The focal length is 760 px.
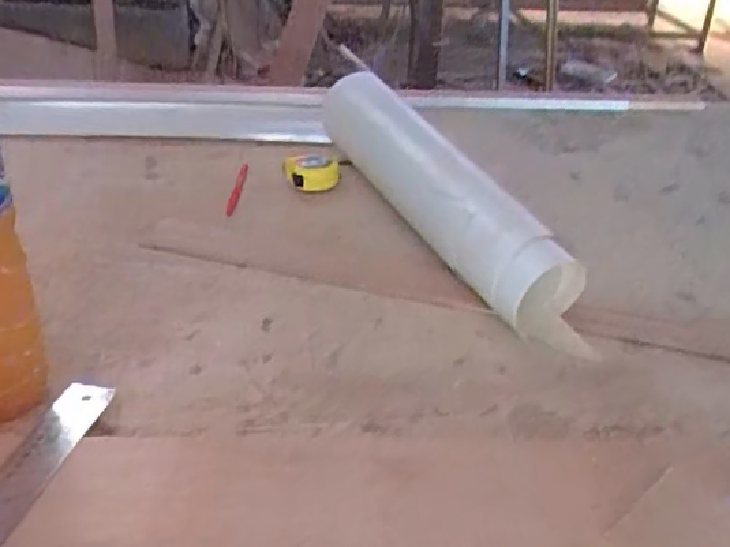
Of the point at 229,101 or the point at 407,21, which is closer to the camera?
the point at 229,101

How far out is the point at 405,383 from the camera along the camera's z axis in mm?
672

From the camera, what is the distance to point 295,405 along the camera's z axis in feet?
2.094

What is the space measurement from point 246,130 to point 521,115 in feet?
1.482

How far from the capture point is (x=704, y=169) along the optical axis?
1089 millimetres

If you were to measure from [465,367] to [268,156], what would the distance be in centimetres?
49.6

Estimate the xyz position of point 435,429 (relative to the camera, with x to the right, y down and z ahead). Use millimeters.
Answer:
(59, 128, 626)

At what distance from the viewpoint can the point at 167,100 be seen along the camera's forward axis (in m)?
1.221

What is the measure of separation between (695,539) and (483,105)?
2.943ft

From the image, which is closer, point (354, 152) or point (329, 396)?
point (329, 396)

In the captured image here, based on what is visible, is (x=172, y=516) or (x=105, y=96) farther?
(x=105, y=96)

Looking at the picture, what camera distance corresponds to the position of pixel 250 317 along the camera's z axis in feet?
2.457

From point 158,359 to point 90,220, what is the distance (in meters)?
0.282

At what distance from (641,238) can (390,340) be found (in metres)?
0.382

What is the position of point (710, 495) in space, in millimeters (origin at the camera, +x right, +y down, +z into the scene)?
(240, 155, 528)

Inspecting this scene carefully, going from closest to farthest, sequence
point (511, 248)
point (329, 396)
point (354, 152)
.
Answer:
point (329, 396) → point (511, 248) → point (354, 152)

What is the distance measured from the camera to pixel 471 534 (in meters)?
0.513

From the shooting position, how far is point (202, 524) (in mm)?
514

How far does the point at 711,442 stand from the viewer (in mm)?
617

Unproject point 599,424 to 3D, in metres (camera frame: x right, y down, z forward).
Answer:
(0.196, 0.127, 0.634)

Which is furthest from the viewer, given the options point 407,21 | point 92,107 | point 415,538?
point 407,21

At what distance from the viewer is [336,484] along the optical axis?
547 mm

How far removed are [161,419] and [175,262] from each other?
264 millimetres
